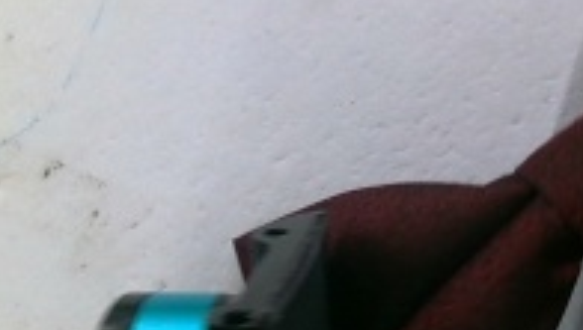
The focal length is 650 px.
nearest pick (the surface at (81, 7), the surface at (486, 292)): the surface at (486, 292)
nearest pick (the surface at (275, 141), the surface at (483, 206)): the surface at (483, 206)
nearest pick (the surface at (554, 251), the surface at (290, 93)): the surface at (554, 251)
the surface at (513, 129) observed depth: 114 millimetres
